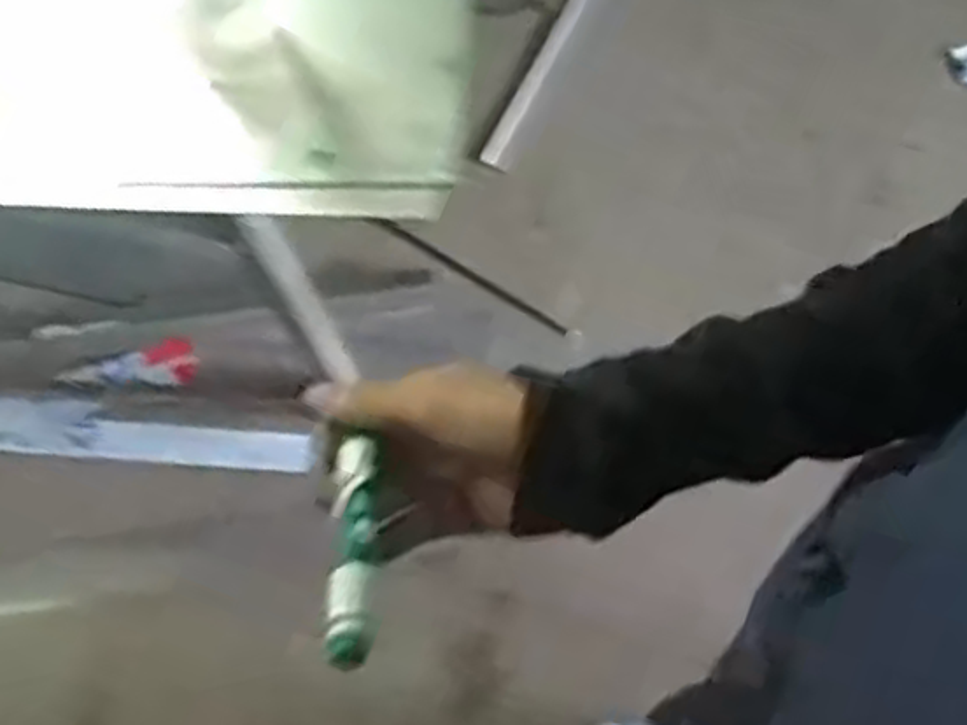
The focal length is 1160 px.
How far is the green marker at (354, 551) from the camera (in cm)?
46.5
